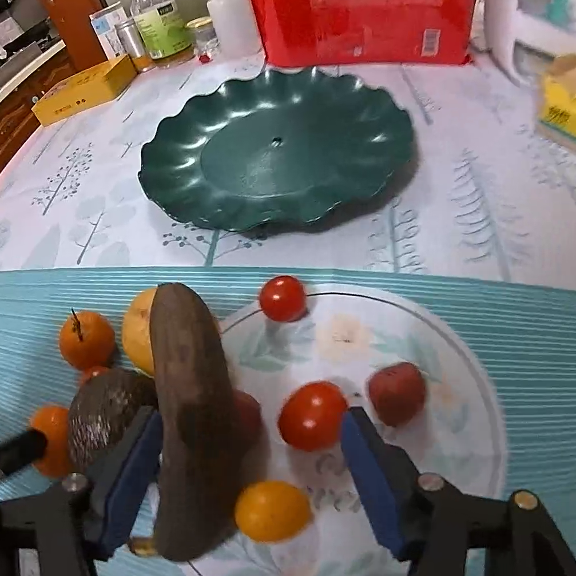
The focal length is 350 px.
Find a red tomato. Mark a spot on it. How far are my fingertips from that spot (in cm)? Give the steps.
Where the fingertips would meet: at (254, 417), depth ≈ 12.9 cm
Red tomato: at (312, 415), depth ≈ 15.8 cm
Forward = object depth - fingertip depth = 15.8 - 12.9 = 2.9 cm
Right of the fingertips ≈ 2.7 cm
Down from the fingertips ≈ 0.8 cm
Straight-line distance = sqrt(forward^2 + right^2 + down^2) = sqrt(2.9^2 + 2.7^2 + 0.8^2) = 4.0 cm
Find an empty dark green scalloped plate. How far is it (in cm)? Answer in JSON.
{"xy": [279, 157], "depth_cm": 27.5}
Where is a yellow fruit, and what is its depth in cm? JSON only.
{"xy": [271, 511], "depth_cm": 13.9}
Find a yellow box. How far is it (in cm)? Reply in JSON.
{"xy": [84, 91], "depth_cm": 43.5}
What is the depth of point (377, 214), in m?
0.233
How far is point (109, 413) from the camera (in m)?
0.150
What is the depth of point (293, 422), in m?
0.161
